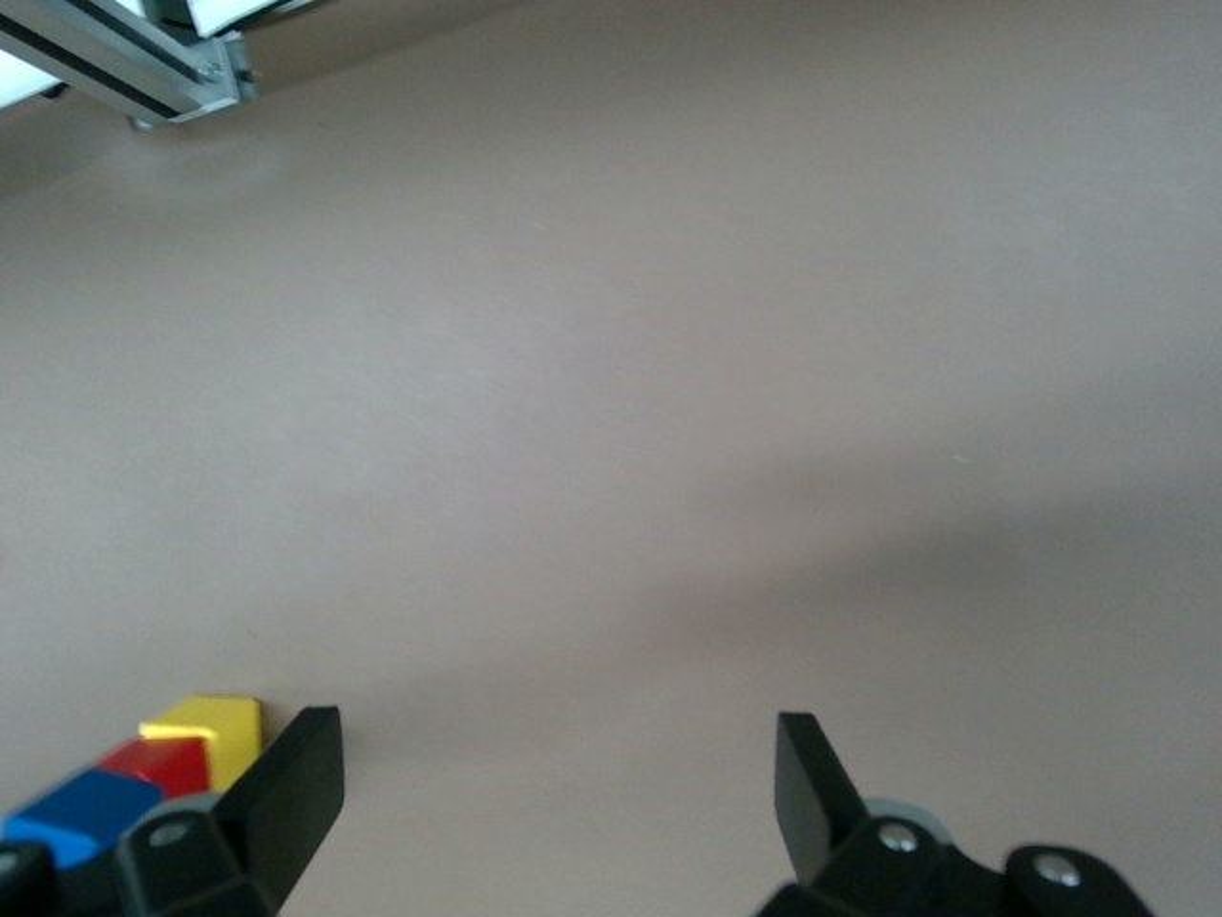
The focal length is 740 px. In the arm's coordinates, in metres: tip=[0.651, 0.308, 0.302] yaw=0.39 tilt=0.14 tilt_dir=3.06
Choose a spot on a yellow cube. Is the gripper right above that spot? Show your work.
Yellow cube: at (226, 725)
Going straight down, the gripper lands at: (653, 530)
Offset right in the image ≈ -0.274 m
Offset up in the image ≈ -0.122 m
Image right, in the arm's axes = (cos(yaw), sin(yaw)) = (cos(0.39), sin(0.39)) = (0.925, 0.380)
Image up, in the arm's axes = (-sin(yaw), cos(yaw)) = (-0.380, 0.925)
Move = offset right * image right + offset up * image up = -0.274 * (0.925, 0.380) + (-0.122) * (-0.380, 0.925) = (-0.207, -0.217) m
Target = tip + move = (0.651, 0.308) + (-0.207, -0.217) = (0.444, 0.091) m
Length of the move = sqrt((-0.207)^2 + (-0.217)^2) = 0.300 m
Lined up (within 0.02 m)? 0.300 >= 0.02, so no
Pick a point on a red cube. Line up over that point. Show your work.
Red cube: at (167, 763)
Going straight down, the gripper lands at: (653, 530)
Offset right in the image ≈ -0.280 m
Offset up in the image ≈ -0.125 m
Image right, in the arm's axes = (cos(yaw), sin(yaw)) = (cos(0.39), sin(0.39)) = (0.925, 0.380)
Image up, in the arm's axes = (-sin(yaw), cos(yaw)) = (-0.380, 0.925)
Move = offset right * image right + offset up * image up = -0.280 * (0.925, 0.380) + (-0.125) * (-0.380, 0.925) = (-0.212, -0.222) m
Target = tip + move = (0.651, 0.308) + (-0.212, -0.222) = (0.439, 0.086) m
Length of the move = sqrt((-0.212)^2 + (-0.222)^2) = 0.307 m
Lined up already (within 0.02 m)? 0.307 >= 0.02, so no
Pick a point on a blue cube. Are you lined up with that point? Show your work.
Blue cube: at (86, 812)
Going straight down, the gripper lands at: (653, 530)
Offset right in the image ≈ -0.288 m
Offset up in the image ≈ -0.130 m
Image right, in the arm's axes = (cos(yaw), sin(yaw)) = (cos(0.39), sin(0.39)) = (0.925, 0.380)
Image up, in the arm's axes = (-sin(yaw), cos(yaw)) = (-0.380, 0.925)
Move = offset right * image right + offset up * image up = -0.288 * (0.925, 0.380) + (-0.130) * (-0.380, 0.925) = (-0.217, -0.230) m
Target = tip + move = (0.651, 0.308) + (-0.217, -0.230) = (0.434, 0.078) m
Length of the move = sqrt((-0.217)^2 + (-0.230)^2) = 0.316 m
Lined up (within 0.02 m)? 0.316 >= 0.02, so no
